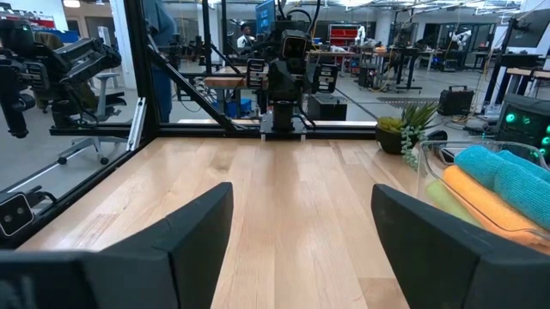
From the look of it, point column 142, row 274 is 2.0 inches from the camera.
In camera coordinates, point column 59, row 53 has a depth of 23.9 inches.
Point column 101, row 178 has a depth from the camera of 20.6 inches.
Looking at point column 394, row 281 and point column 354, row 77, what sits nearer the lens is point column 394, row 281.
From the viewpoint of this photo, point column 334, row 34 is 156.7 inches away.
From where the picture was taken, point column 181, row 291 is about 2.6 inches away.
